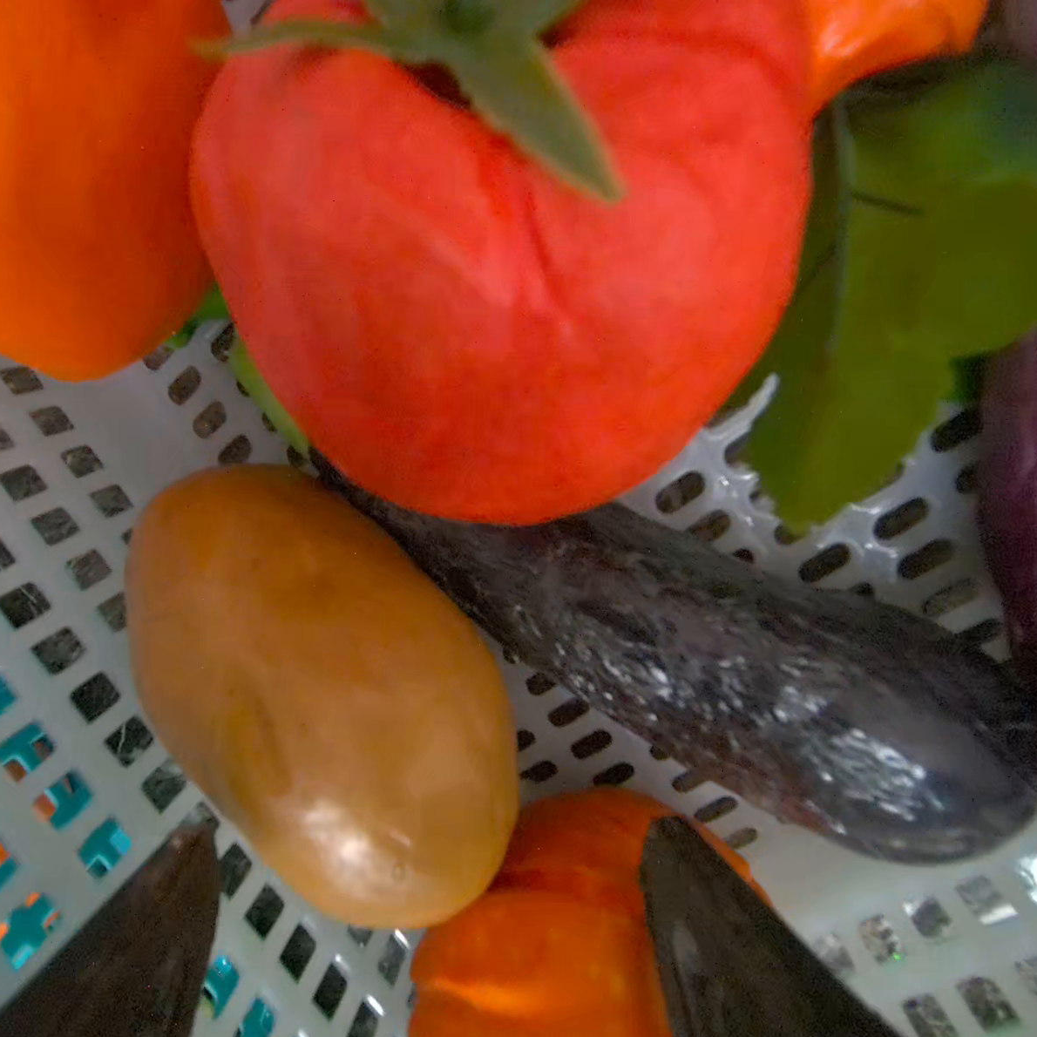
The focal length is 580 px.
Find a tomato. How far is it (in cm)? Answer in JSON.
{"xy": [502, 271], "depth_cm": 5.5}
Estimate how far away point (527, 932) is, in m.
0.100
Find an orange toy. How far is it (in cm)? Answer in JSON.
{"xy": [548, 925], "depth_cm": 10.0}
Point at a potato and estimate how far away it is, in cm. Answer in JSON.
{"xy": [321, 698], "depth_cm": 8.7}
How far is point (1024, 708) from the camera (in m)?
0.094
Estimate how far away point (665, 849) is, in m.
0.086
